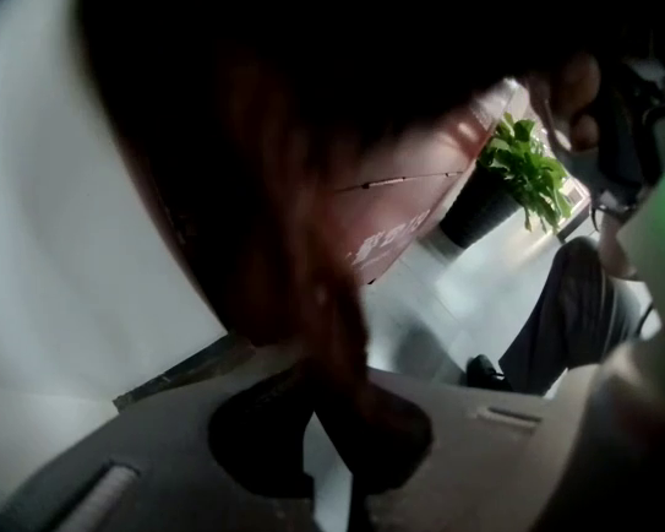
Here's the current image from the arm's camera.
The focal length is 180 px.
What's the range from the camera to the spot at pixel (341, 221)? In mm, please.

Its depth is about 140 mm.

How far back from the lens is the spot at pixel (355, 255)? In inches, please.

I'd say 8.9 in.

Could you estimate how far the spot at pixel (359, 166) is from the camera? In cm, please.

Close to 10.4 cm.

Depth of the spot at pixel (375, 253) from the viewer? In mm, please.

Roughly 280 mm from the viewpoint.

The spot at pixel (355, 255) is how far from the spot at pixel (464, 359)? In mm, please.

Roughly 560 mm in a straight line.

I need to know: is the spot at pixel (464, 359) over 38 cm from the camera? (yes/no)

Yes.

